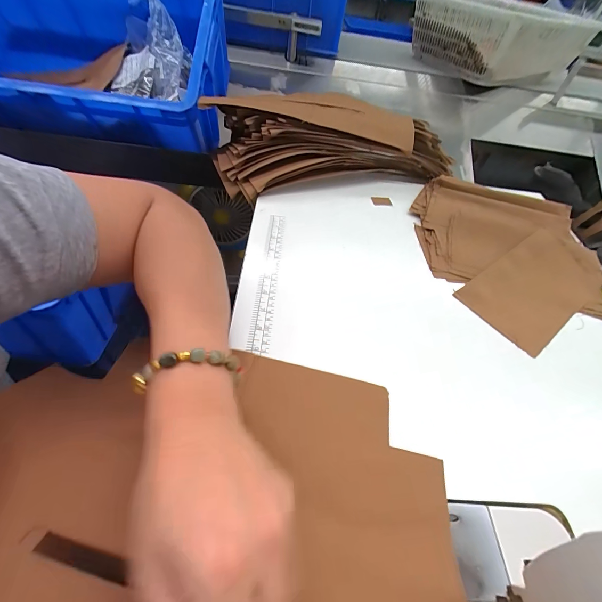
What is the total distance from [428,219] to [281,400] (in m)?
0.36

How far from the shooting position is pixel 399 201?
0.51m

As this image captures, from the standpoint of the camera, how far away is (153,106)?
0.47 meters

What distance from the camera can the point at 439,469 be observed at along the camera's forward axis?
0.26 metres

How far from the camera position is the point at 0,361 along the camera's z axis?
0.730 ft

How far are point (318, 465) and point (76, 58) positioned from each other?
935mm

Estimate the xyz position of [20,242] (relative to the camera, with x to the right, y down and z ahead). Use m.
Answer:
(-0.183, -0.038, 0.198)

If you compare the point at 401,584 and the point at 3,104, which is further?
the point at 3,104

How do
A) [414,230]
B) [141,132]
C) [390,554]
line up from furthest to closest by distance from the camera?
[141,132]
[414,230]
[390,554]

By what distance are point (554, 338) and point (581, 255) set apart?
0.16m

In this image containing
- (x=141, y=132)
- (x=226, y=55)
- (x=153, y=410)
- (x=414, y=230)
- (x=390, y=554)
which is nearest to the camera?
(x=153, y=410)

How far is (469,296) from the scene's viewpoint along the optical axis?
0.39 m

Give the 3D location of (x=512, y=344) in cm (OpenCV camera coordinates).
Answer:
(24.6, 5.1, 35.2)

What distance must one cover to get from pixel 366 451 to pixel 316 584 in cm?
9.7

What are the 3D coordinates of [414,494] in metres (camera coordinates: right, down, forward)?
(0.091, 0.155, 0.243)

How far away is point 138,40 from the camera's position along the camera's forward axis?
56.4cm

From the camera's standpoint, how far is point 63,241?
217 mm

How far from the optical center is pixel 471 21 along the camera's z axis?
742mm

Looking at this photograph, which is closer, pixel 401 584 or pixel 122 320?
pixel 401 584

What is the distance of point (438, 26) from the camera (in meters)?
0.77

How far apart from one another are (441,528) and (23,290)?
0.35 meters

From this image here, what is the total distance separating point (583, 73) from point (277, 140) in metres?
0.84
